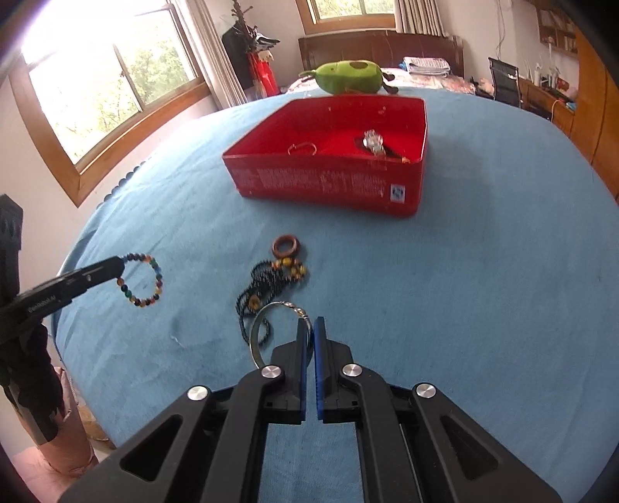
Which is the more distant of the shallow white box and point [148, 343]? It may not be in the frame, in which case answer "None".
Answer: None
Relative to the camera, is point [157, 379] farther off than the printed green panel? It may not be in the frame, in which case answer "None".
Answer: None
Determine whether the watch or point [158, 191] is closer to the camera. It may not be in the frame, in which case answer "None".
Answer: The watch.
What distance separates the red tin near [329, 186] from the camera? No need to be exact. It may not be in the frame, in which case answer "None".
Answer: 25 cm.
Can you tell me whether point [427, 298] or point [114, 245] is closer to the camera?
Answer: Point [427, 298].
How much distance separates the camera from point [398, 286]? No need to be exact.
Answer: 20 cm.
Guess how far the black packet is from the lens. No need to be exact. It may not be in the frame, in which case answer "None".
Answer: None
